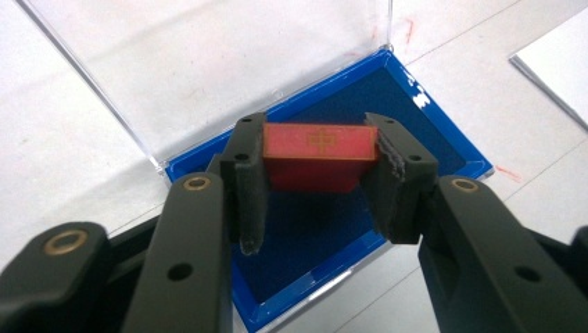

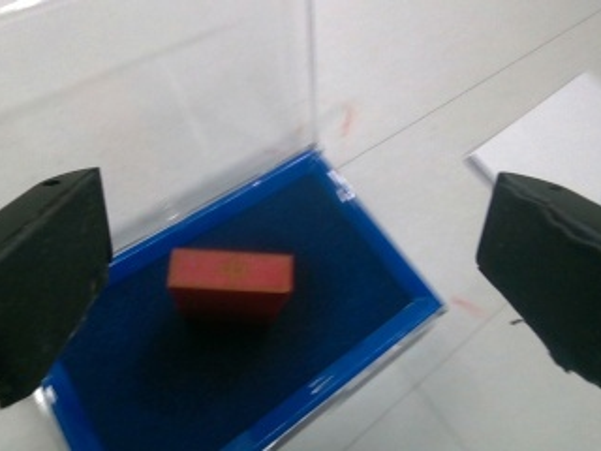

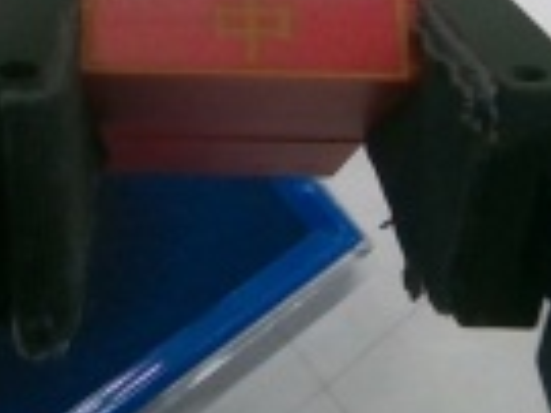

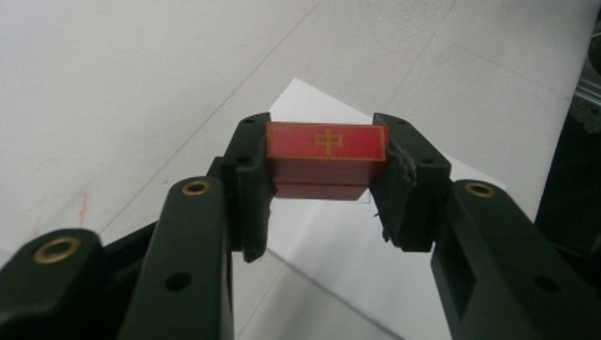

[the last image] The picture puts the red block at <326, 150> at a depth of 9.8 cm.
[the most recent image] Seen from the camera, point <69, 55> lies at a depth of 22.3 cm.
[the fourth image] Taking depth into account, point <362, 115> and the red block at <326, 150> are 12.0 cm apart.
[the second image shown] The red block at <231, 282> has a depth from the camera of 10.9 cm.
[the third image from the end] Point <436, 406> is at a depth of 15.7 cm.
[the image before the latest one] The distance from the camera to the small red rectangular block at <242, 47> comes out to 9.8 cm.
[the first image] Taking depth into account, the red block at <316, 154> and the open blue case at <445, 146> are 8.3 cm apart.
